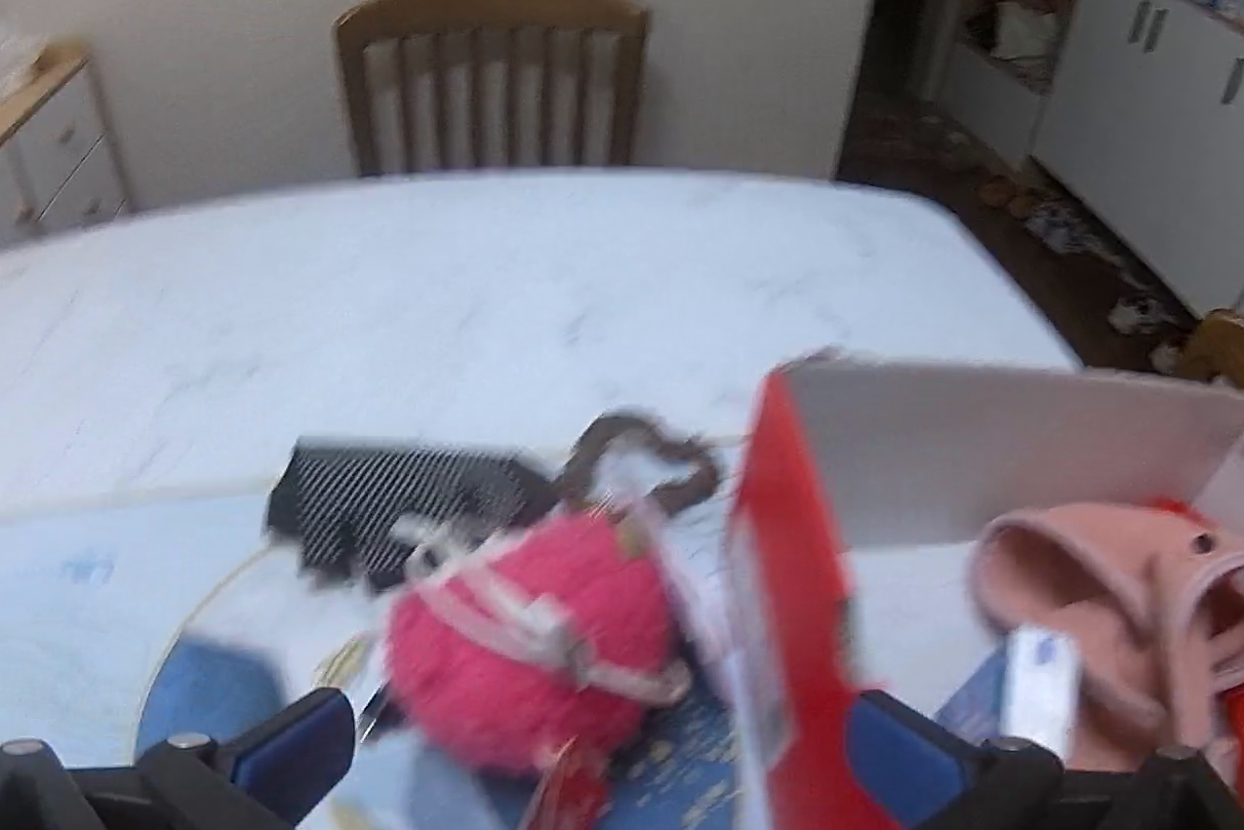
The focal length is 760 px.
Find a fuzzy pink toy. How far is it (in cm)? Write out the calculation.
Pixel: (591, 590)
Endpoints: (403, 709), (668, 598)
Apparent span = √((668 - 403)² + (709 - 598)²) = 287 px
True span ≈ 9.3 cm
Depth = focal length × true span / apparent span = 760 × 9.3 / 287 = 24.6 cm
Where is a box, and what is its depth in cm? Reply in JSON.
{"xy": [876, 470], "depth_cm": 30.5}
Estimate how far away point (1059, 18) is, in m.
1.927
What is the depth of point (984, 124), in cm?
236.8
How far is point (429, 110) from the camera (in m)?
1.056
